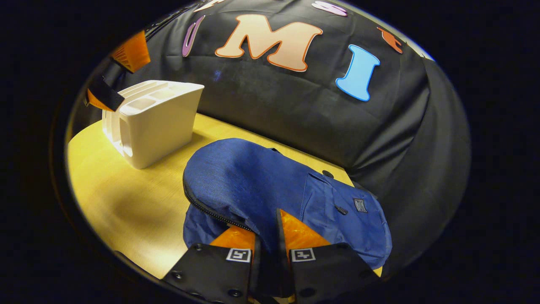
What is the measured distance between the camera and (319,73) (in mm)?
344

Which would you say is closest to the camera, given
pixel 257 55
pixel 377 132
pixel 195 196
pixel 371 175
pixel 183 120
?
pixel 195 196

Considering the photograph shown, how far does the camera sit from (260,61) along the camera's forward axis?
0.355 metres

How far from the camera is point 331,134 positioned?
0.457 meters

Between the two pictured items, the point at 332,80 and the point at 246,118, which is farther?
the point at 246,118

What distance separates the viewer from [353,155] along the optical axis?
480 mm

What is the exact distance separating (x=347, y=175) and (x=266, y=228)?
1.868ft

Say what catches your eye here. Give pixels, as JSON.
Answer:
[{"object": "white bookshelf", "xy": [156, 118]}, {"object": "blue schoolbag", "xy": [253, 181]}, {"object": "yellow table", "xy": [126, 198]}]

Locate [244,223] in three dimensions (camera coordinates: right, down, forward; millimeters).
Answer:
(-21, 63, 94)

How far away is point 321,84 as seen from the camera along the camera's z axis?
0.367m

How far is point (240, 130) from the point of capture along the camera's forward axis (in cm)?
51.7

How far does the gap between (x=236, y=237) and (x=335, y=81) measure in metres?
0.499

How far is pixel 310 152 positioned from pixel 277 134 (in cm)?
15.6

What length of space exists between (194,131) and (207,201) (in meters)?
0.409

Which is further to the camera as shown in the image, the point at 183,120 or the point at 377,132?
the point at 377,132

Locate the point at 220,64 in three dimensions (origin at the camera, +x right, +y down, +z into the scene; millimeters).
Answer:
(-195, -393, 380)

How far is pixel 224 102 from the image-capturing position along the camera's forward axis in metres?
0.477

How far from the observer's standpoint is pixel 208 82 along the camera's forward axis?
43.3cm
